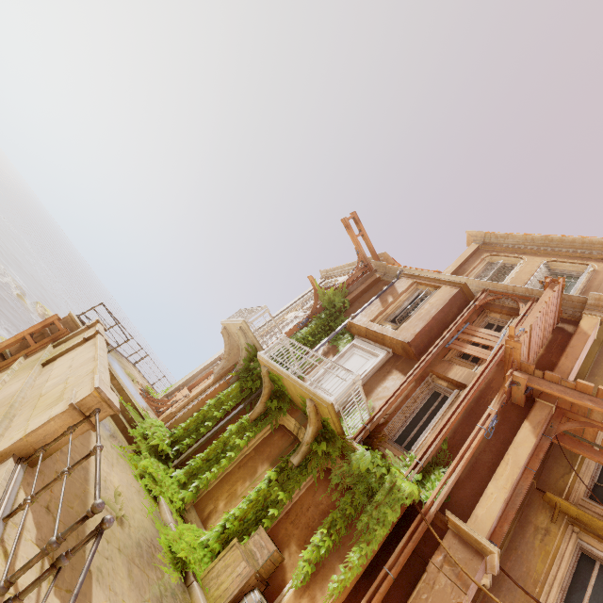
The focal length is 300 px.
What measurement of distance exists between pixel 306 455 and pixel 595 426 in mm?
7042

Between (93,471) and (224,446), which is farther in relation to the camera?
(224,446)

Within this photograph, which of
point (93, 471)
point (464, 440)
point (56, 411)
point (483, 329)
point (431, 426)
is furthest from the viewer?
point (483, 329)

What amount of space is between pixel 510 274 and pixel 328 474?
10.9 meters

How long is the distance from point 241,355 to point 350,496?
22.1ft

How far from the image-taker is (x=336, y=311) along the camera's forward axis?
1390 cm

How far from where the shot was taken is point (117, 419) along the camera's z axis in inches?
361

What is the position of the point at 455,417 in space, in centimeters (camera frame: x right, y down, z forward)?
(410, 310, 802)

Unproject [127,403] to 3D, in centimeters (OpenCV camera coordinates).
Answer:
(-573, 337, 994)

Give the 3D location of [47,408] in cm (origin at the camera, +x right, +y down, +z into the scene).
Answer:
(-418, 176, 496)

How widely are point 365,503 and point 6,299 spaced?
50933 mm

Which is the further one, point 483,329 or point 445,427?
point 483,329

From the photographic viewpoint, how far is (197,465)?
29.4 ft

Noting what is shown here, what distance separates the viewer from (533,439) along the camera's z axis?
703cm

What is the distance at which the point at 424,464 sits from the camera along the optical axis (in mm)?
7398

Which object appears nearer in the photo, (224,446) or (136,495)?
(136,495)

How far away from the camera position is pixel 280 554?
668cm

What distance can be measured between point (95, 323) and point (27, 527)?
28.3 feet

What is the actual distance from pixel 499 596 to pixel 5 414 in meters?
10.5

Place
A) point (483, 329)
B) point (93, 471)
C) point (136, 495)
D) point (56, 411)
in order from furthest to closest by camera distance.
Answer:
point (483, 329)
point (136, 495)
point (93, 471)
point (56, 411)

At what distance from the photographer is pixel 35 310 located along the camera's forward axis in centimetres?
4419

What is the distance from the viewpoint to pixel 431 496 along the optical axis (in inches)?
263

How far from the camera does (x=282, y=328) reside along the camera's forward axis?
51.3ft
